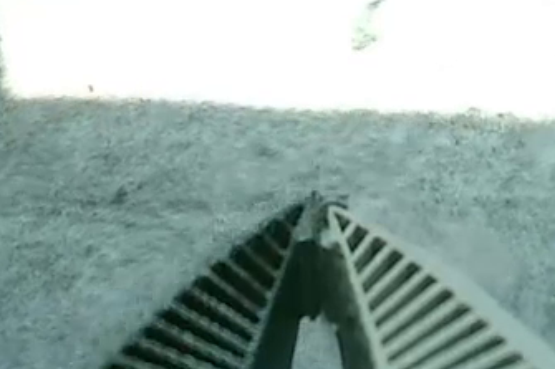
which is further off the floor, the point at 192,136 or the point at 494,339 the point at 494,339
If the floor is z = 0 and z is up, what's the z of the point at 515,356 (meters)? 0.095 meters
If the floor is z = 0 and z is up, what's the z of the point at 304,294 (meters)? 0.075 meters
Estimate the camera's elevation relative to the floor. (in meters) 0.180 meters
